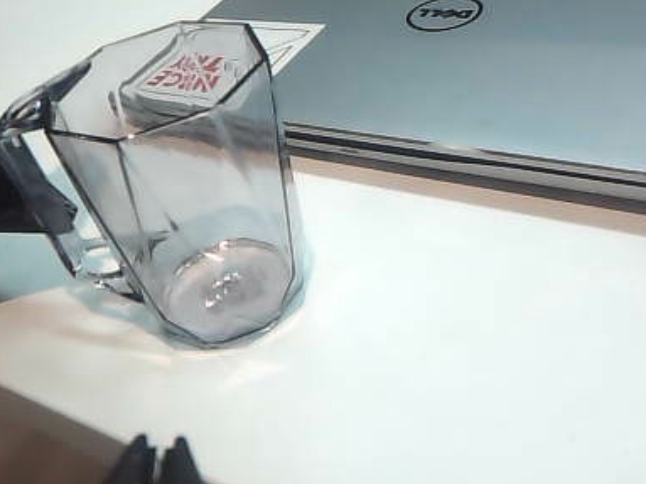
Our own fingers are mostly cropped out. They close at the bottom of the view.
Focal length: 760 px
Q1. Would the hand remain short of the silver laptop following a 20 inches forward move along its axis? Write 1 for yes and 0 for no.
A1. 0

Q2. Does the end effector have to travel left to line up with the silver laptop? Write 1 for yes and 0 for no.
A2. 0

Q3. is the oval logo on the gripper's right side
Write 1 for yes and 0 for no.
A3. 1

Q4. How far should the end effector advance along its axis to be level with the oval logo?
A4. Something like 13.3 inches.

